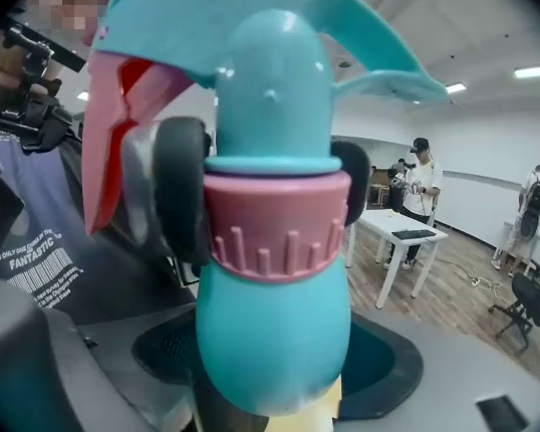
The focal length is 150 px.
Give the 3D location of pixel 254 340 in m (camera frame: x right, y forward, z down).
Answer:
(-0.007, 0.052, 0.052)

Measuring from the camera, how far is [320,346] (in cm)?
5.5

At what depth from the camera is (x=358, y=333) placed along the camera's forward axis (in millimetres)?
61

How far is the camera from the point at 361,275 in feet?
5.833

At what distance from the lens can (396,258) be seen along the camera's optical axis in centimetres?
104.4

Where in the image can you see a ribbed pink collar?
[276,229]

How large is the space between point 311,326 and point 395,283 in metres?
2.274

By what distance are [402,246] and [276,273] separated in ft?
4.551

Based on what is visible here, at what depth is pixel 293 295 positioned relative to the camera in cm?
5.4

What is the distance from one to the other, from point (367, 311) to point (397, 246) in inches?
53.54

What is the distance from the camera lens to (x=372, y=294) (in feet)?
4.748

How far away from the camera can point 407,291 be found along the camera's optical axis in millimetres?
1318

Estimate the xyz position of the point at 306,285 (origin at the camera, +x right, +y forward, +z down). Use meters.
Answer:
(0.014, 0.055, 0.027)

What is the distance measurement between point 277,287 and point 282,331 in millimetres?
20

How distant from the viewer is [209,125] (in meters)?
3.236

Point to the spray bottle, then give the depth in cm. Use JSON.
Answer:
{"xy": [273, 342], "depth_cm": 5.2}
